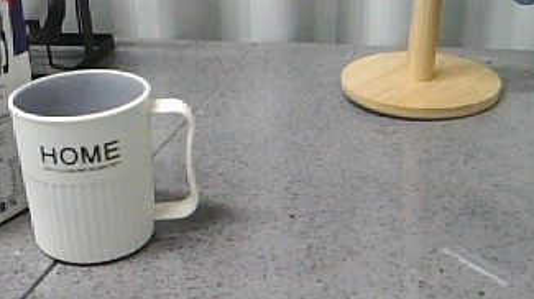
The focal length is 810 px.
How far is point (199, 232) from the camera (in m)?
0.507
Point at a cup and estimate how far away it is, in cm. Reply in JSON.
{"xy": [81, 120], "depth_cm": 43.6}
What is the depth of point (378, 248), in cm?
47.4
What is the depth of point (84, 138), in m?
0.441
